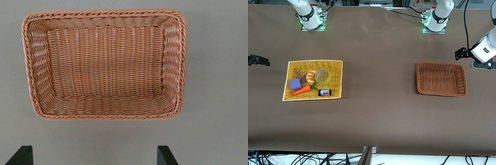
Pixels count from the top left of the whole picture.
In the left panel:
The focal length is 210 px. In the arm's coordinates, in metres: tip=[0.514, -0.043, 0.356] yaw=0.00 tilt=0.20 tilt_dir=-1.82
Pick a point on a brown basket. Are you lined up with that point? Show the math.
Brown basket: at (36, 69)
Spot straight below the gripper: (111, 54)
Error right in the image ≈ -0.167 m
Error up in the image ≈ -0.020 m
Image right, in the arm's axes = (cos(yaw), sin(yaw)) = (cos(0.00), sin(0.00)) = (1.000, 0.000)
Image up, in the arm's axes = (-sin(yaw), cos(yaw)) = (0.000, 1.000)
Move = error right * image right + error up * image up = -0.167 * (1.000, 0.000) + (-0.020) * (0.000, 1.000) = (-0.167, -0.020) m
Goal = tip + move = (0.514, -0.043) + (-0.167, -0.020) = (0.347, -0.063) m
Length of the move = sqrt((-0.167)^2 + (-0.020)^2) = 0.168 m
Lined up (within 0.02 m)? 0.168 >= 0.02, so no
